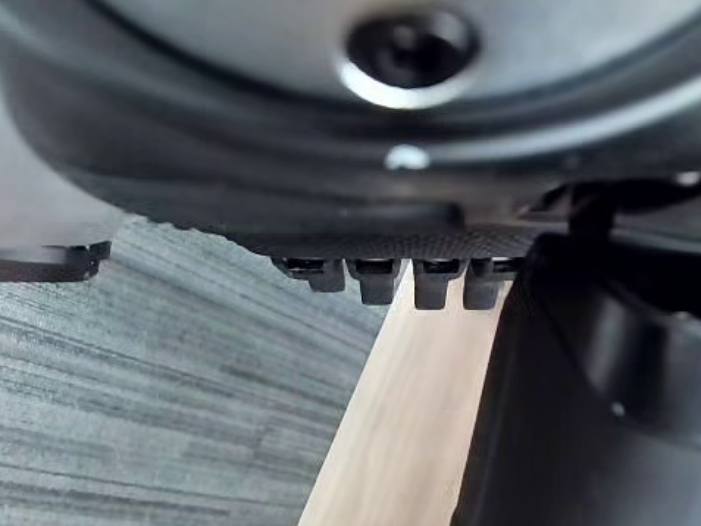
<question>Which is the more distant of pixel (156, 274) and pixel (12, 28)?
1. pixel (12, 28)
2. pixel (156, 274)</question>
<answer>2</answer>
<question>Which is the more distant of pixel (150, 275) and pixel (268, 287)?
1. pixel (268, 287)
2. pixel (150, 275)</question>
<answer>1</answer>
<question>Which is the more distant of pixel (393, 423) and pixel (437, 274)?
1. pixel (393, 423)
2. pixel (437, 274)</question>
<answer>1</answer>
<question>Checking: how far is pixel (150, 275) from pixel (382, 360)?
1. 13.4 in
2. 24.3 in</question>
<answer>1</answer>
<question>What's the range from the camera to pixel (382, 360)?
1. 26.8 in
2. 46.2 in</question>
<answer>1</answer>
